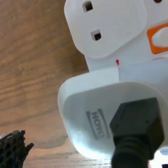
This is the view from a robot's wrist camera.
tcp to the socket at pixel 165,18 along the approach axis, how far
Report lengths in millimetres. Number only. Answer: 23
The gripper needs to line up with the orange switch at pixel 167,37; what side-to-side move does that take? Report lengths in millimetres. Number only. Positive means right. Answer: +44
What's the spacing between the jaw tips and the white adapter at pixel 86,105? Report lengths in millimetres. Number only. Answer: 31
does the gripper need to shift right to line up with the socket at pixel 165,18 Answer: Yes
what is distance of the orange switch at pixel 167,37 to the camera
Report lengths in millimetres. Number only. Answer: 89
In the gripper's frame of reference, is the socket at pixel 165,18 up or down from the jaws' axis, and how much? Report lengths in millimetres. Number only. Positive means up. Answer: +69
